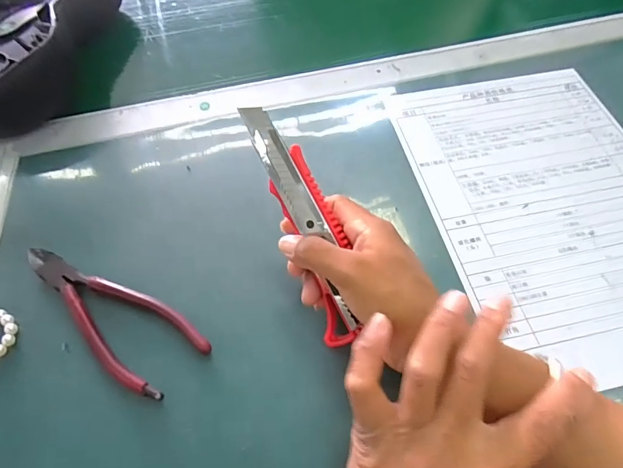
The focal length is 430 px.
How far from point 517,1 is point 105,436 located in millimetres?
1229

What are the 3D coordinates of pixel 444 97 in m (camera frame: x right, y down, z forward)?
(0.132, -0.136, 0.424)

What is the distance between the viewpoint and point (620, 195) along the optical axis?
0.362m

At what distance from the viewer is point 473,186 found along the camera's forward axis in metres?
0.366

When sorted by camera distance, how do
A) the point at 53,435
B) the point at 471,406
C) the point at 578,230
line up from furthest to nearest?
the point at 578,230, the point at 53,435, the point at 471,406

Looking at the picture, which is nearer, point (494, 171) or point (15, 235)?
point (15, 235)

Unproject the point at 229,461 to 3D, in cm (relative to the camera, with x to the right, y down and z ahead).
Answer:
(-5.0, 13.8, 25.8)

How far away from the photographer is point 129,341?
0.287 m

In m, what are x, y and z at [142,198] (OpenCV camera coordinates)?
(-0.142, -0.030, 0.358)

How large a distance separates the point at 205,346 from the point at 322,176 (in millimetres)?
171

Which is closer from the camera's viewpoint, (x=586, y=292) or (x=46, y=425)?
(x=46, y=425)

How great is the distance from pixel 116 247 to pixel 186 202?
6.6 cm

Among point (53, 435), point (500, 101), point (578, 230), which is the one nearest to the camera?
point (53, 435)

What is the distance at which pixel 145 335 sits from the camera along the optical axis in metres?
0.291

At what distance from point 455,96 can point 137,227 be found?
0.323 metres

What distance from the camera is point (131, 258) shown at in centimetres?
32.7

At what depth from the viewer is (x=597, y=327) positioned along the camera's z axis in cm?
30.1

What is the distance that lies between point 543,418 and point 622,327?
6.39 inches

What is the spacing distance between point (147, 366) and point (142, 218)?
12.5 cm

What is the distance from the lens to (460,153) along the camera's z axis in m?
0.385

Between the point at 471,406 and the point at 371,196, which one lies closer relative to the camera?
the point at 471,406

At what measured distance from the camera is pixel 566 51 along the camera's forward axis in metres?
0.466

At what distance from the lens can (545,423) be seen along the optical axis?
0.617 feet
